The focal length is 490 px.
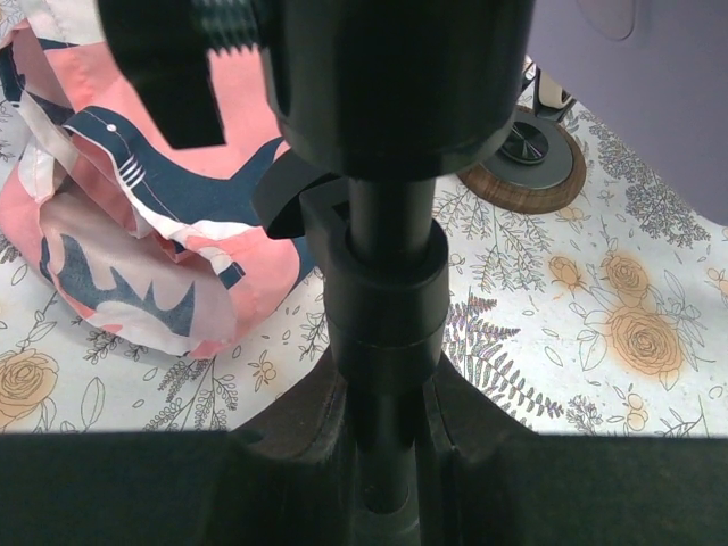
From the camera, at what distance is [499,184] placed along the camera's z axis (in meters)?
0.290

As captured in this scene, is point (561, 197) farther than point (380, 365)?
Yes

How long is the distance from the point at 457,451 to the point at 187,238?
17.3cm

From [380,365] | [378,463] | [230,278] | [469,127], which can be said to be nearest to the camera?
[469,127]

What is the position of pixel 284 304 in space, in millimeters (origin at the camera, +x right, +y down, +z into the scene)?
(-38, 15, 243)

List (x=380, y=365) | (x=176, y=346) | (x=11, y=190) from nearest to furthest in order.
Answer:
(x=380, y=365), (x=176, y=346), (x=11, y=190)

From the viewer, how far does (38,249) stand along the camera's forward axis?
0.228 meters

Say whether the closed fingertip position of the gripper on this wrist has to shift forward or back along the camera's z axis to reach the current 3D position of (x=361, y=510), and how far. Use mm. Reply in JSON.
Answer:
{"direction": "back", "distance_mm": 25}

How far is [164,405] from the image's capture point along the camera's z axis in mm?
212

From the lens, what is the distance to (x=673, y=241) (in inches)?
11.64

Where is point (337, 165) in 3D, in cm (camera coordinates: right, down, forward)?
(-0.3, -1.4, 6.4)

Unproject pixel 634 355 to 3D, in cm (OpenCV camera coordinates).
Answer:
(14.4, 4.4, 25.0)

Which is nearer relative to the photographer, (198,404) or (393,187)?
(393,187)

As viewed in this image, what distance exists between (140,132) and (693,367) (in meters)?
0.300

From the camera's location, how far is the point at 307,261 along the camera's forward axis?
22.0 cm

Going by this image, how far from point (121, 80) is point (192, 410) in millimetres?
149

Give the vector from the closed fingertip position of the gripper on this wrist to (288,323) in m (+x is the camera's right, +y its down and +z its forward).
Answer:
(-0.044, 0.004, 0.089)

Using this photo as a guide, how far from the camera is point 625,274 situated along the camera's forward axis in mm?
277

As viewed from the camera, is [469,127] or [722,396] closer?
[469,127]

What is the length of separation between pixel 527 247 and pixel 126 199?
212 millimetres

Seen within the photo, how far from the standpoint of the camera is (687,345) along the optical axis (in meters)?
0.257

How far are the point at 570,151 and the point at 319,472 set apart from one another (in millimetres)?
304

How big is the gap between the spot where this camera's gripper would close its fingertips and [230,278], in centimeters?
7.8

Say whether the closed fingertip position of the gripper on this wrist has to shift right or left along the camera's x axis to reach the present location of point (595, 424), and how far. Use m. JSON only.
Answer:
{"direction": "right", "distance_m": 0.104}

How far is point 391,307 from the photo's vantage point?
82 millimetres

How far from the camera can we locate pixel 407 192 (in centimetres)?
7.0

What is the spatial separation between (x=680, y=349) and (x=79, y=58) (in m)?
0.331
